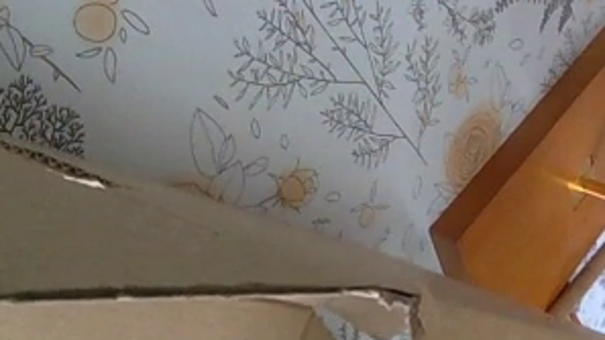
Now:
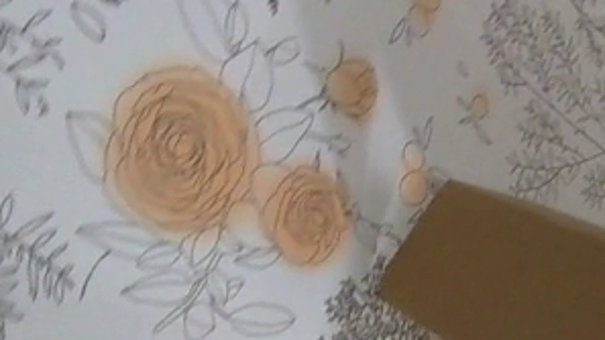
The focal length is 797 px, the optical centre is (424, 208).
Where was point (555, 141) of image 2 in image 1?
[303, 47]
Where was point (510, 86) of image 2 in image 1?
out of view
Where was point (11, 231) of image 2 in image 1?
out of view
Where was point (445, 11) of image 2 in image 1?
out of view
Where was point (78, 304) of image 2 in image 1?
out of view
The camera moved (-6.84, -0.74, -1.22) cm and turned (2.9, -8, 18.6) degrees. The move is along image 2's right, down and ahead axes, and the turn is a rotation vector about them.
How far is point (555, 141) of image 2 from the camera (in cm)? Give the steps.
Same point in image 1: (303, 47)
Lens distortion: small
Without the rotation = (303, 47) rotated by (-2.9, 8, -18.6) degrees = (376, 118)
Shift in x = 376 − 555 = -179 px
Pixels from centre = 376 − 424 = -48 px
Depth = (focal length × move right − pixels from centre × move ahead) / shift = (797 × (-6.84) − (-48) × (-1.22)) / (-179) = (-5451.48 − 58.56) / (-179) = -5510.04 / (-179) = 30.8 cm
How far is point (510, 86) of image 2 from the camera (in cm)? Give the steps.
Same point in image 1: out of view, so can't triangulate
Depth ≈ 28.4 cm
